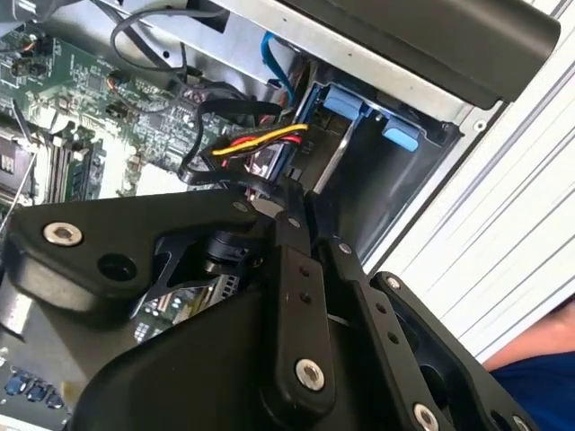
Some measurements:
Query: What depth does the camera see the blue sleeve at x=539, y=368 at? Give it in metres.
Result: 0.552
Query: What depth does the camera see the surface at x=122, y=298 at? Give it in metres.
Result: 0.065
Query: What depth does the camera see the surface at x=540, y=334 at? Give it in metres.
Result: 0.547
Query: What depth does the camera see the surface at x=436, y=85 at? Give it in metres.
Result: 0.142
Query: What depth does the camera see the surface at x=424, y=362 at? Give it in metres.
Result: 0.099
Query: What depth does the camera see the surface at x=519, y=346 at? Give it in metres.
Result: 0.556
